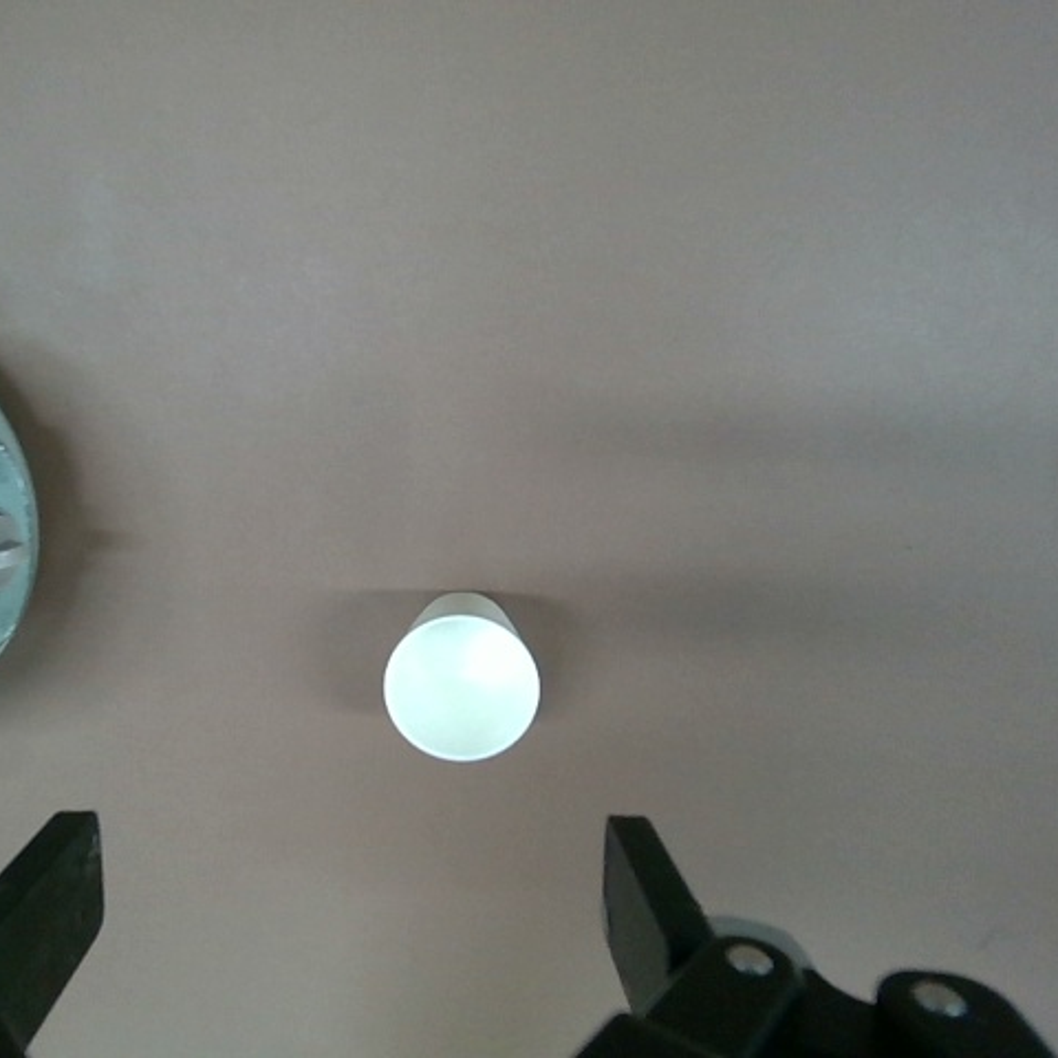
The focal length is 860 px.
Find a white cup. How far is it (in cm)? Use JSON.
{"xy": [459, 677], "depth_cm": 42.8}
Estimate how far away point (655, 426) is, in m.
0.474
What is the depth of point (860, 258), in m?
0.448
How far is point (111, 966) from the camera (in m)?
0.575
